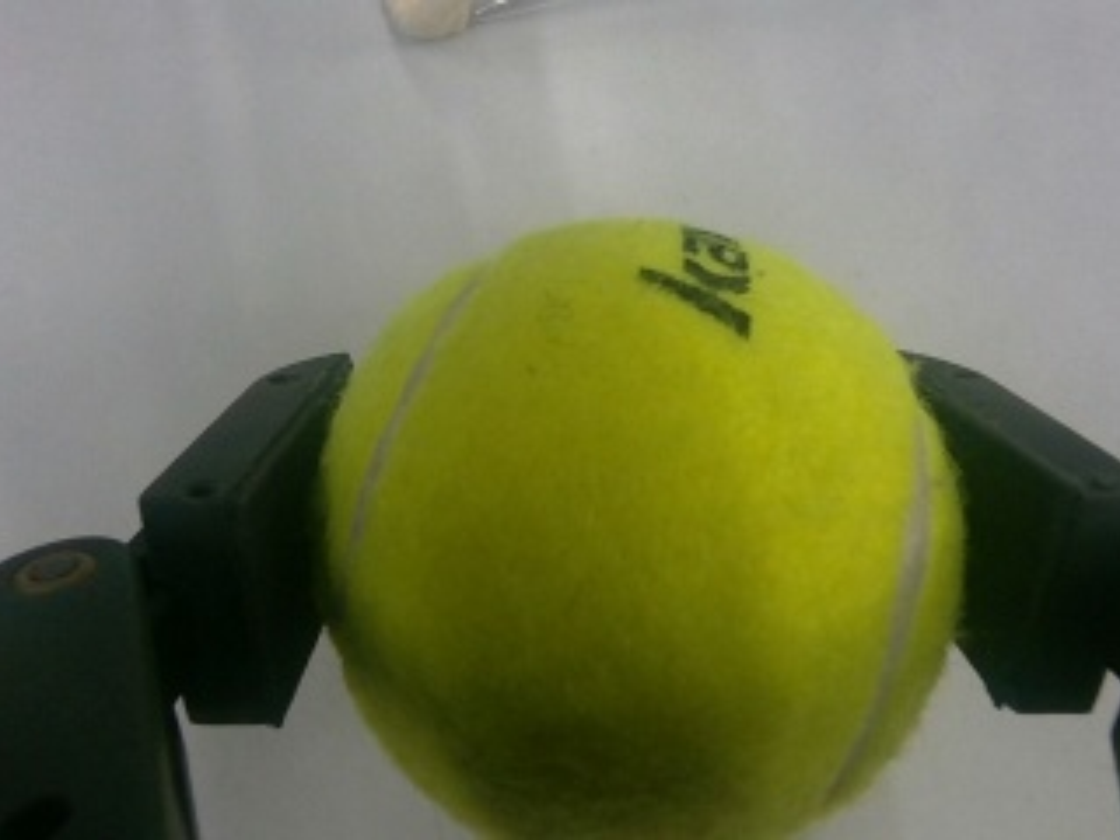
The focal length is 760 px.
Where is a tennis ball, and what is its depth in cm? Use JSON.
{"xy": [638, 589], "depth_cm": 6.1}
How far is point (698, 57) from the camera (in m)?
0.120
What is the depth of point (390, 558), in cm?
6.7
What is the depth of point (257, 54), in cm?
11.7
